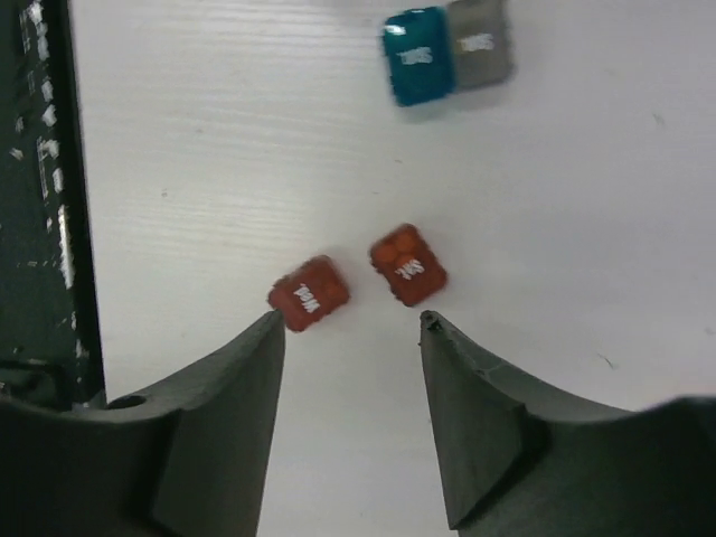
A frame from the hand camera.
Question: Depth to the spot at pixel 345,115, please. Answer in centimeters. Number only.
Answer: 22.8

Question: The spot at pixel 317,62 vs the spot at pixel 680,366: is the first one farther from the camera? Reply YES or NO.
Answer: NO

Question: How far is the spot at pixel 691,81 from me, looking through this camera? Answer in centimeters. Number only.
Answer: 21.8

